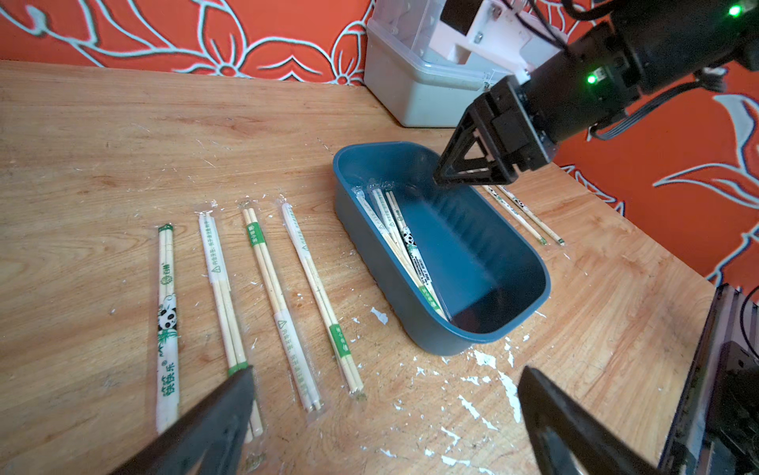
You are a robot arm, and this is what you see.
For the blue storage box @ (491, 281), what's the left/right correction for the gripper? Use a full sentence.
With respect to the gripper tips, the lateral displacement of the blue storage box is 0.131 m right.
How deep is the blue storage box relative to the fingertips, in the gripper's pointing direction? Use a full sentence.
Counting only the direction the gripper points, the blue storage box is ahead of the jaw tips by 0.197 m.
